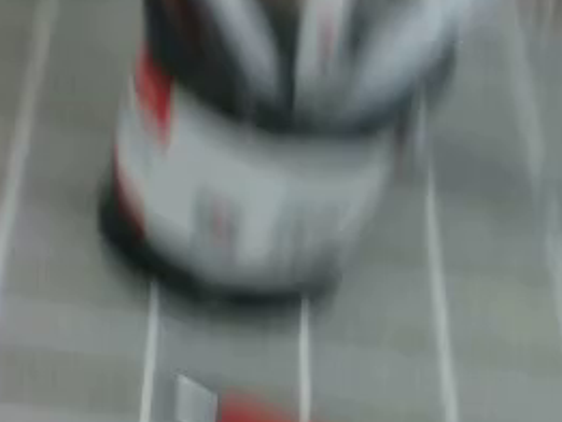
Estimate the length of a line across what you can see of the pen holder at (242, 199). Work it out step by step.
Real span: about 8.1 cm
Edges: (117, 133), (382, 189)
Span in pixels = sqrt((382 - 117)^2 + (189 - 133)^2) = 271 px
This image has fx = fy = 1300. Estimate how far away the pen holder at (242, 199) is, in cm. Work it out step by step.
Distance from the camera = focal length * real span / span in pixels = 1300 * 8.1 / 271 = 38.9 cm
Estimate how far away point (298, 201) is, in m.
0.370
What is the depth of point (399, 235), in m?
0.462
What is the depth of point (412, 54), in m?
0.354
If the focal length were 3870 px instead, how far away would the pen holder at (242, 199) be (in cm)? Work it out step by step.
Distance from the camera = focal length * real span / span in pixels = 3870 * 8.1 / 271 = 115.7 cm
